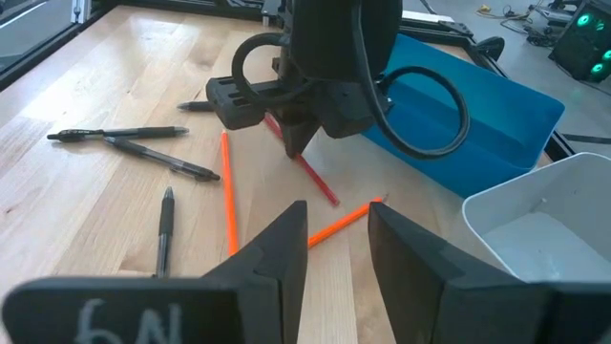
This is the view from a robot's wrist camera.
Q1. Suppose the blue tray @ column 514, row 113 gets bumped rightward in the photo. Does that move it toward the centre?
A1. no

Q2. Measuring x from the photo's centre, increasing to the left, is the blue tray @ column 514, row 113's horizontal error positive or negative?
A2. negative

